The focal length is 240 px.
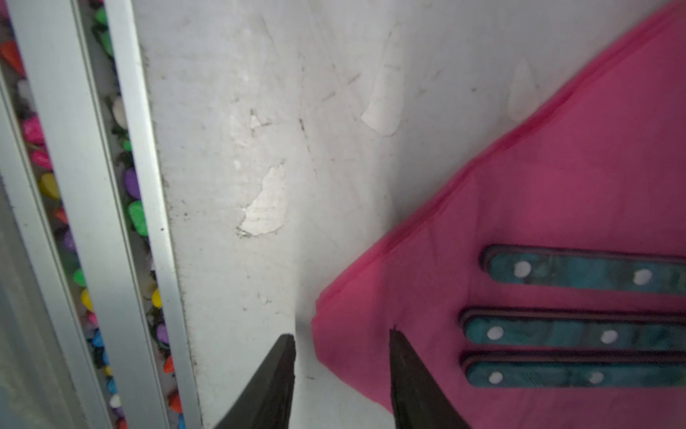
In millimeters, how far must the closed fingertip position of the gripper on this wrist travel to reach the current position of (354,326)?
11

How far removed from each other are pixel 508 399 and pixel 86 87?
209 mm

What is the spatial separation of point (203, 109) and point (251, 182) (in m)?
0.027

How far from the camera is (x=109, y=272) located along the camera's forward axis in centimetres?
10.0

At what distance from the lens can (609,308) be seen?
4.00 inches

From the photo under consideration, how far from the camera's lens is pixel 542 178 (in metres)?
0.086

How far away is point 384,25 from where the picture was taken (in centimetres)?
7.5

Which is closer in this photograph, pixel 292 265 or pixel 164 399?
pixel 292 265

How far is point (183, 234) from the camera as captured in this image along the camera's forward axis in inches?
3.63

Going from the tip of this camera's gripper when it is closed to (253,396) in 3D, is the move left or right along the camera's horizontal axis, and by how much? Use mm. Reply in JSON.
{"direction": "left", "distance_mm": 22}

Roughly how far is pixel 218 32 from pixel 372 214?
0.075m

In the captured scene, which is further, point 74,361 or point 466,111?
point 74,361

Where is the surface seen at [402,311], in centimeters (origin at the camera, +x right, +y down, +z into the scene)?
(2.6, 4.0, 10.0)

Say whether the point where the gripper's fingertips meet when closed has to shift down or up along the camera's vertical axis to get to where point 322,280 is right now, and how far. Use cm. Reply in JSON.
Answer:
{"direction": "up", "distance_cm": 2.2}

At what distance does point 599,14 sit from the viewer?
2.95 inches

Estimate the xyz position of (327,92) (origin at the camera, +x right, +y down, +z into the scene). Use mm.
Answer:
(-4, -35, 80)

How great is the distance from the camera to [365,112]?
82mm

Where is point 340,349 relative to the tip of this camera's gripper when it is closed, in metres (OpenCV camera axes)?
(0.002, 0.007, 0.010)

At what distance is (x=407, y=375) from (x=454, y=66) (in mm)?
91

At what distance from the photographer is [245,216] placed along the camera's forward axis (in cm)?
9.1

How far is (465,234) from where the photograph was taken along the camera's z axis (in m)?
0.091

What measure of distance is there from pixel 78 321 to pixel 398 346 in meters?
0.140

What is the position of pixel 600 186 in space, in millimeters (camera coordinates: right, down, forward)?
(95, -7, 87)

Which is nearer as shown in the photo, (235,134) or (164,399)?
(235,134)

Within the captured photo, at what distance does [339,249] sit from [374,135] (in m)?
0.042
